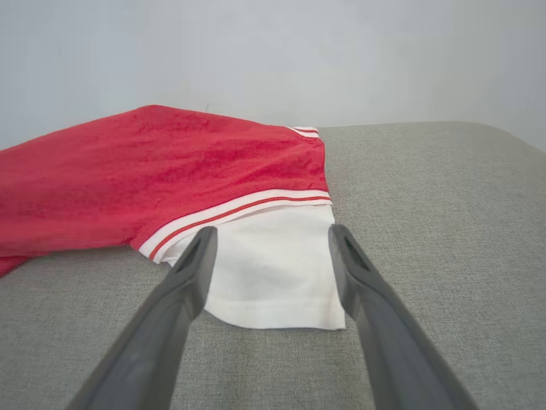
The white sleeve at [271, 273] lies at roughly 7.3 inches from the camera.
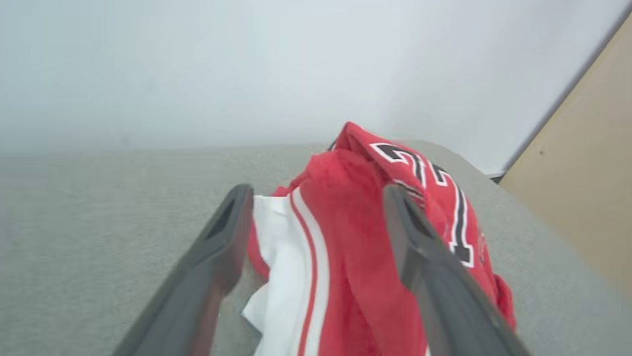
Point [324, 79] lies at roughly 23.5 inches from the camera.
